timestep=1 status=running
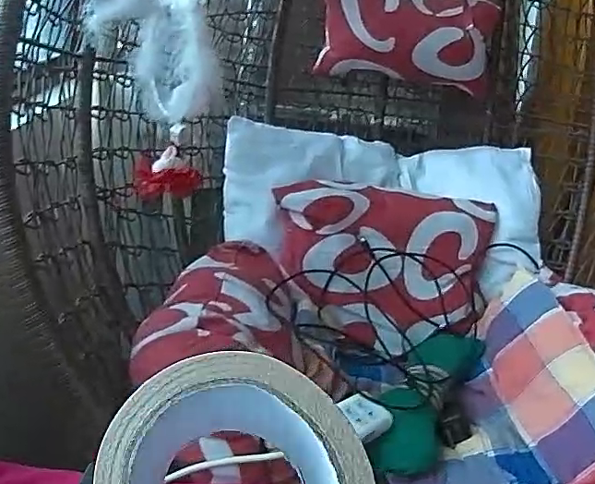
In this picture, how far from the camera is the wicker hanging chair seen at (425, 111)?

41.5 inches

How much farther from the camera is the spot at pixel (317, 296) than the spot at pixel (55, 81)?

11.6 inches

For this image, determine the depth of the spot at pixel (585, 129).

36.3 inches

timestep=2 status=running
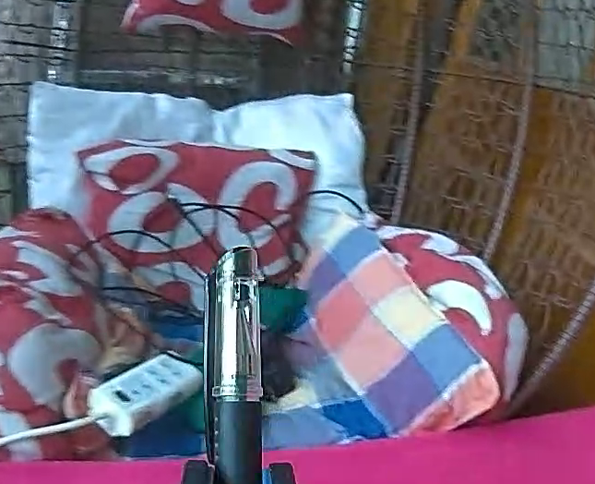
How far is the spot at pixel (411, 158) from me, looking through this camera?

38.0 inches

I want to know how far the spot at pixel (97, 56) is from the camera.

35.4 inches

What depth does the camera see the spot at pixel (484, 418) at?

23.8 inches

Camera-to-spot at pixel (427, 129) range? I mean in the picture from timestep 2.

37.7 inches

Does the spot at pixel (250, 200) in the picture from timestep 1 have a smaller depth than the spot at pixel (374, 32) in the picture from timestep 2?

yes

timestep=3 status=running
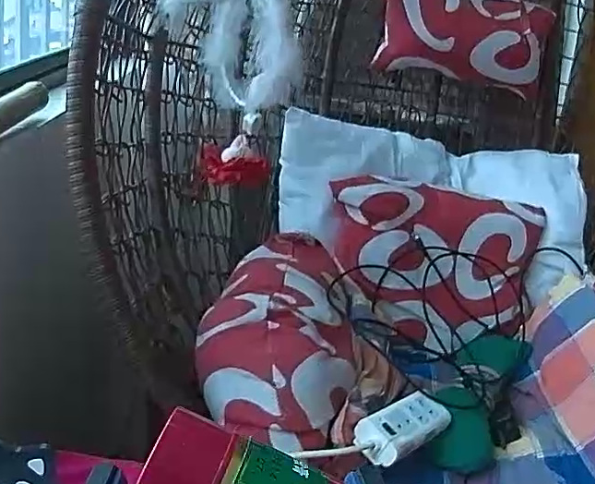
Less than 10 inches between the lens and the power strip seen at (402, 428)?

no

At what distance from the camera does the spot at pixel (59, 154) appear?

30.2 inches

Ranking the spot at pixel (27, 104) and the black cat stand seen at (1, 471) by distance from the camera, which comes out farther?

the spot at pixel (27, 104)

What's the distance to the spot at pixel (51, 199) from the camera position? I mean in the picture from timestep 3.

29.2 inches

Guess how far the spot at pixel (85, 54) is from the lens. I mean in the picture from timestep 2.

34.7 inches

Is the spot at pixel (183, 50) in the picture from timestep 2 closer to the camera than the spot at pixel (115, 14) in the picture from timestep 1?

no

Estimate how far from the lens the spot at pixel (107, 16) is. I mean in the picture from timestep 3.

16.9 inches

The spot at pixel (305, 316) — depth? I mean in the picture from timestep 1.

32.7 inches

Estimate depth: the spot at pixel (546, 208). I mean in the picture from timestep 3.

36.9 inches

